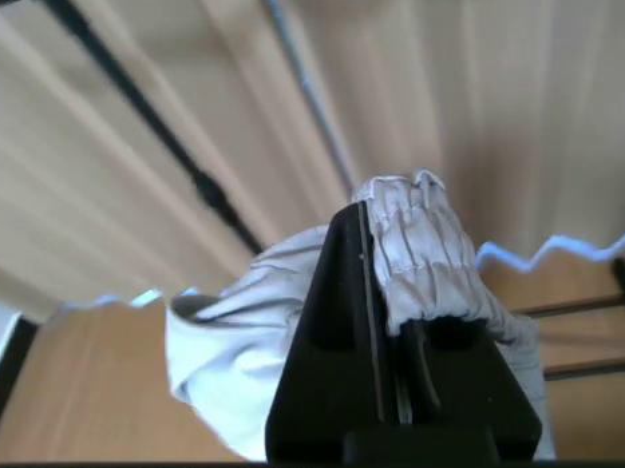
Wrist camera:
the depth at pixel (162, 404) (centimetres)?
142.3 cm.

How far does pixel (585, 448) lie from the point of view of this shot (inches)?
37.6 in.

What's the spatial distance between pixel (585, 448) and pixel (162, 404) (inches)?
47.3 in.

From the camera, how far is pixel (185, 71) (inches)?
30.0 in.

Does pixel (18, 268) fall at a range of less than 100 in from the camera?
Yes.

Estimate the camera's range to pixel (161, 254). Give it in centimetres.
131.9 cm.

